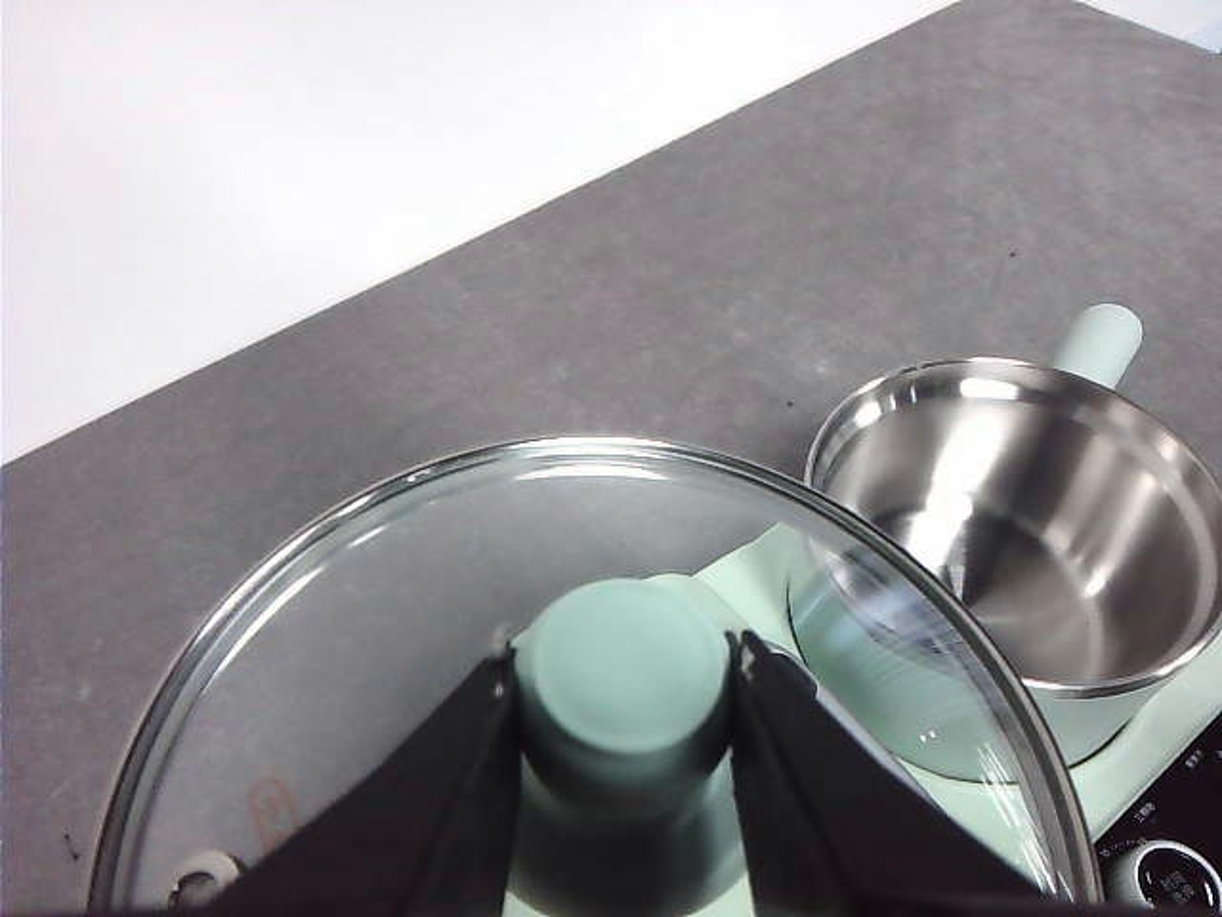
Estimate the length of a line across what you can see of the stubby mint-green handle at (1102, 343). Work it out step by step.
Physical size ~ 3.2 cm
Edges: (1072, 327), (1132, 359)
Apparent size = sqrt((1132 - 1072)**2 + (359 - 327)**2) = 68 px
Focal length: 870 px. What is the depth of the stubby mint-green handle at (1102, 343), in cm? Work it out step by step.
Distance = focal length * physical size / apparent size = 870 * 3.2 / 68 = 40.9 cm
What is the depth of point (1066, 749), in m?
0.33
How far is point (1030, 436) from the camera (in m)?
0.38
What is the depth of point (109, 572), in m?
0.51
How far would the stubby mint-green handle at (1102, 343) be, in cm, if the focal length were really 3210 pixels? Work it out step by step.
Distance = focal length * physical size / apparent size = 3210 * 3.2 / 68 = 151.1 cm
